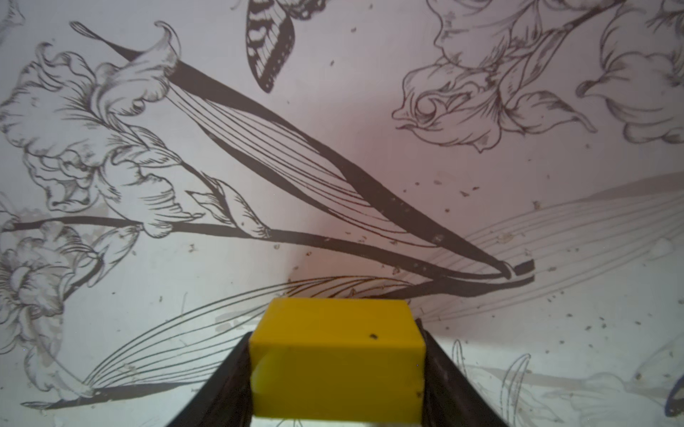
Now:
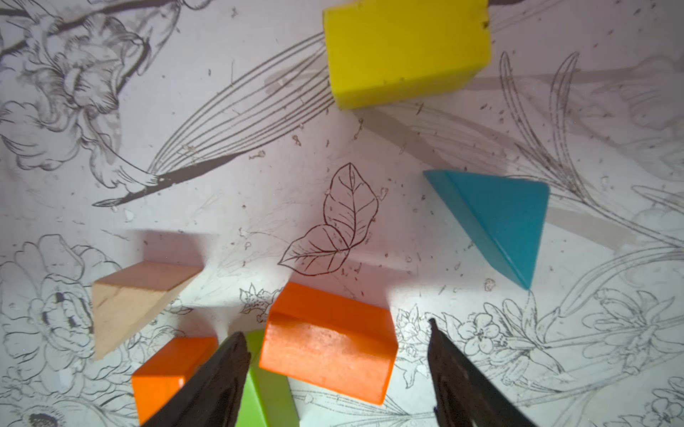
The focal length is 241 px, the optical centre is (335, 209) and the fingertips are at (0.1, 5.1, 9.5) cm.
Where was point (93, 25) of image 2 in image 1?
[49, 230]
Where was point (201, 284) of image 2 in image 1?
out of view
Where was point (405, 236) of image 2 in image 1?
out of view
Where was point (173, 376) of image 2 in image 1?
out of view
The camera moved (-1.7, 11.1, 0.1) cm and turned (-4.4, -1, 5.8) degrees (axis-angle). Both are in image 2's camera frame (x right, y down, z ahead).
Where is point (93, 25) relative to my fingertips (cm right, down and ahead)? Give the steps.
In image 1: (49, 230)
Lens distortion: small
Without the rotation = (49, 230) rotated by (4.4, 1, -5.8) degrees = (64, 239)
Parallax in y = 239 - 25 = 214 px
Pixels from centre = 239 - 209 = 30 px
Depth = (focal length * move down - pixels from centre * move ahead) / parallax = (241 * 11.1 - 30 * 0.1) / 214 = (2675.1 - 3) / 214 = 2672.1 / 214 = 12.5 cm
Right of the camera ~ -12.6 cm
Down from the camera ~ -8.9 cm
From the fingertips = (right, down, depth) - fingertips = (-12.6, -8.9, 12.5) - (0.1, 5.1, 9.5) = (-12.7, -14.0, 3.0) cm
Is that point where the fingertips would close? no
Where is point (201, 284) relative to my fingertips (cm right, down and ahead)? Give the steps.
In image 1: out of view, so can't triangulate
Estimated depth ~ 14.5 cm
Right of the camera ~ -8.1 cm
Down from the camera ~ 4.2 cm
From the fingertips = (right, down, depth) - fingertips = (-8.1, 4.2, 14.5) - (0.1, 5.1, 9.5) = (-8.2, -0.9, 5.0) cm
Is that point where the fingertips would close? no
